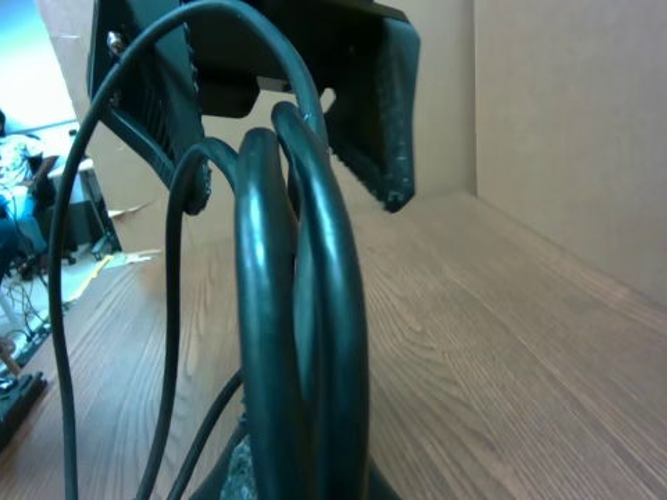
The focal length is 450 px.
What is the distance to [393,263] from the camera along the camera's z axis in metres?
0.731

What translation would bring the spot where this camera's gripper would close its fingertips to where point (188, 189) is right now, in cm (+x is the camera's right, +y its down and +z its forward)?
(-3.9, -5.3, 4.1)

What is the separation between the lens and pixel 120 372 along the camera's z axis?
1.871ft

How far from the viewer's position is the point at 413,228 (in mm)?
854

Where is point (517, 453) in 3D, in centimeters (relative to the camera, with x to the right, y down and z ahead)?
(14.9, 16.6, 37.4)

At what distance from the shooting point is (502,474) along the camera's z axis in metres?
0.359

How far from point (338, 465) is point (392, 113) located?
0.496 feet

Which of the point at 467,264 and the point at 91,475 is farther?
the point at 467,264

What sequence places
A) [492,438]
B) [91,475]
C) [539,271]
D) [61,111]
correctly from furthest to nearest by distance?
[61,111] → [539,271] → [91,475] → [492,438]

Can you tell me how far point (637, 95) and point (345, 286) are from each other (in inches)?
22.49

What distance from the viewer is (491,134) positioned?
2.776 ft

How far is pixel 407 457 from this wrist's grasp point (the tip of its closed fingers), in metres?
0.331

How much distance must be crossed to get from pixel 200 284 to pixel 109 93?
0.652 metres

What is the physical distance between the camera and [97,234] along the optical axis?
132.56 inches

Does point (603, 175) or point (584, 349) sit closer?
point (584, 349)

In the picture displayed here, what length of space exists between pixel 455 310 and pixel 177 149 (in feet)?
1.634

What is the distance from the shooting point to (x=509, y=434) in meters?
0.392

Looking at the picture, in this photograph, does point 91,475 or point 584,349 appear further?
point 584,349

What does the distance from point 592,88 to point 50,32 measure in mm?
857

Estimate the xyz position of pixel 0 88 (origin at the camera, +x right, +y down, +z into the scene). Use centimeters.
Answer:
(-230.4, -112.2, 297.7)

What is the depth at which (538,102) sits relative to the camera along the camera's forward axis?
686 mm

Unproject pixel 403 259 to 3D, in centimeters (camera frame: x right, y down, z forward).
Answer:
(11.3, 1.5, 74.1)

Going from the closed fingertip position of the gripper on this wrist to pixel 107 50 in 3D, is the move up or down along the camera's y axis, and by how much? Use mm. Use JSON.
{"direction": "up", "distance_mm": 104}

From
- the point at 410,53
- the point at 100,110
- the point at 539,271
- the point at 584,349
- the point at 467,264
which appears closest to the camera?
the point at 100,110

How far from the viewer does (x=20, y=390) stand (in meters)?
0.530

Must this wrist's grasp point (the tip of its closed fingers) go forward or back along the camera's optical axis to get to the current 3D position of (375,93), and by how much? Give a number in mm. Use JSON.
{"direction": "forward", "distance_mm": 97}

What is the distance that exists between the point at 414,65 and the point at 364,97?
24mm
